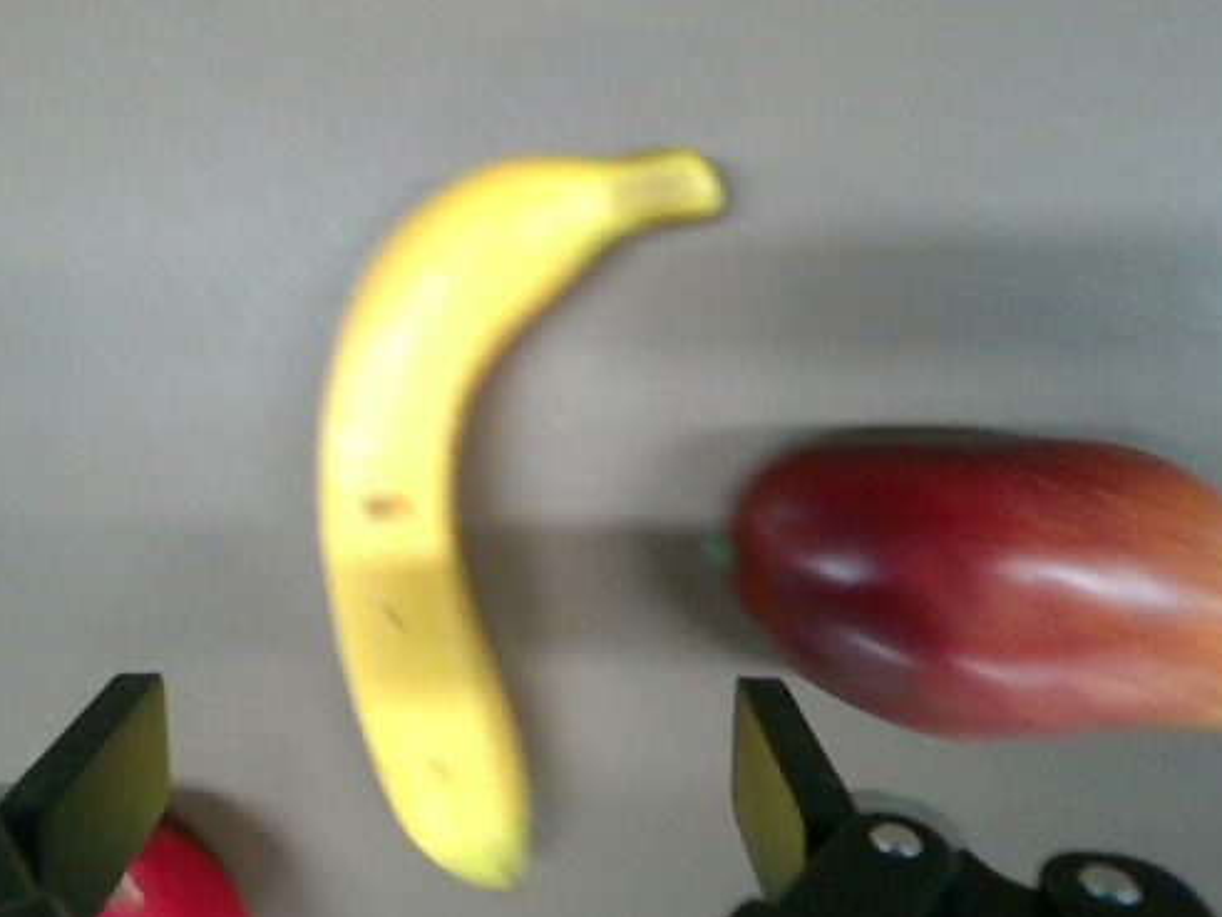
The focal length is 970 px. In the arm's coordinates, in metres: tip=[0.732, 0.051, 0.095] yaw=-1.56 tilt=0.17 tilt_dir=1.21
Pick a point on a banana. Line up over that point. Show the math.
Banana: pixel (497, 242)
Going straight down, the gripper lands at: (529, 586)
Error right in the picture ≈ -0.001 m
Error up in the picture ≈ 0.089 m
Picture right, in the arm's axes = (cos(yaw), sin(yaw)) = (cos(-1.56), sin(-1.56)) = (0.011, -1.000)
Picture up, in the arm's axes = (-sin(yaw), cos(yaw)) = (1.000, 0.011)
Move = error right × picture right + error up × picture up = -0.001 × (0.011, -1.000) + 0.089 × (1.000, 0.011) = (0.089, 0.002) m
Target = tip + move = (0.732, 0.051) + (0.089, 0.002) = (0.821, 0.053) m
Distance to move = √(0.089² + 0.002²) = 0.089 m
Already lined up (within 0.02 m)? 0.089 ≥ 0.02, so no
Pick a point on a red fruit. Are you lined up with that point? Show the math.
Red fruit: pixel (962, 580)
Going straight down, the gripper lands at: (529, 586)
Error right in the picture ≈ 0.094 m
Error up in the picture ≈ 0.017 m
Picture right, in the arm's axes = (cos(yaw), sin(yaw)) = (cos(-1.56), sin(-1.56)) = (0.011, -1.000)
Picture up, in the arm's axes = (-sin(yaw), cos(yaw)) = (1.000, 0.011)
Move = error right × picture right + error up × picture up = 0.094 × (0.011, -1.000) + 0.017 × (1.000, 0.011) = (0.018, -0.094) m
Target = tip + move = (0.732, 0.051) + (0.018, -0.094) = (0.750, -0.043) m
Distance to move = √(0.018² + (-0.094)²) = 0.096 m
Lined up (within 0.02 m)? 0.096 ≥ 0.02, so no
